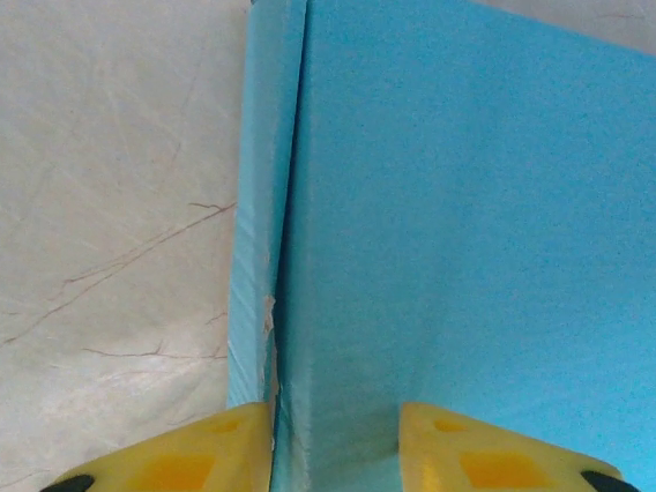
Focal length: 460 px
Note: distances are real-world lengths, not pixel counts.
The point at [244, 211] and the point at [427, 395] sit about 2.3 inches from each other.
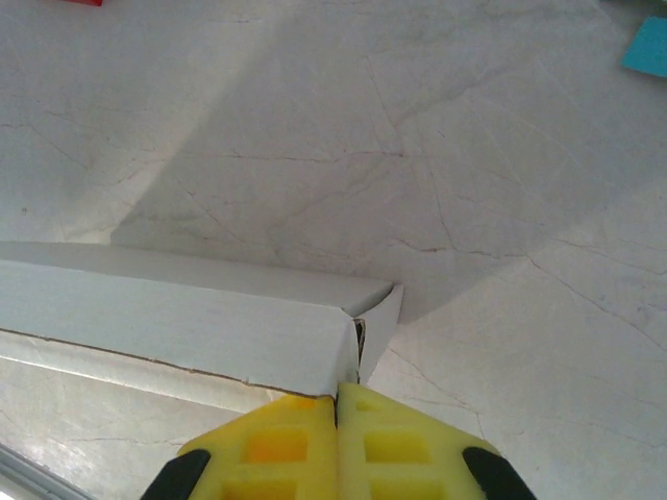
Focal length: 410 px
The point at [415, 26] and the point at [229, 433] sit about 8.7 inches from each other.
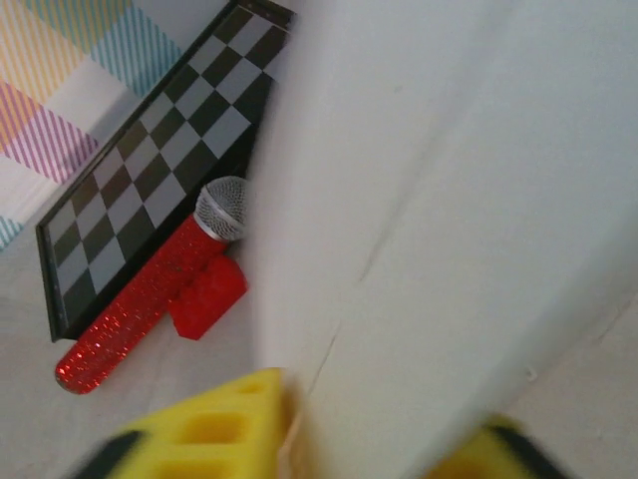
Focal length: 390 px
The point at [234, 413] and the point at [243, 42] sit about 14.8 inches from each other.
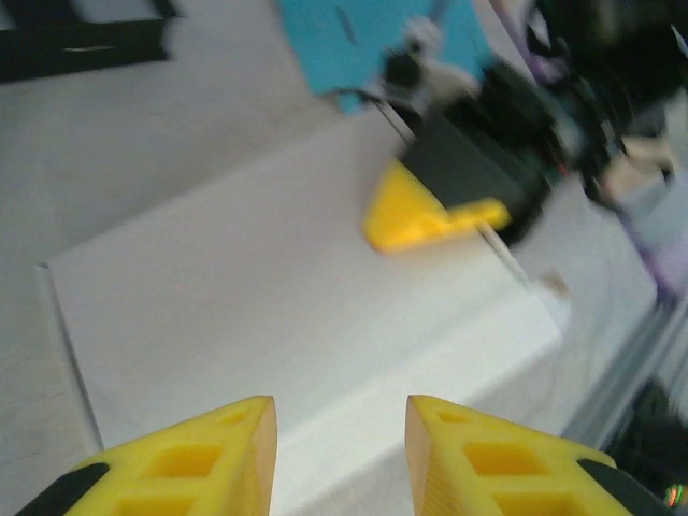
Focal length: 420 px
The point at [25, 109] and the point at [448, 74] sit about 9.7 inches from each other.
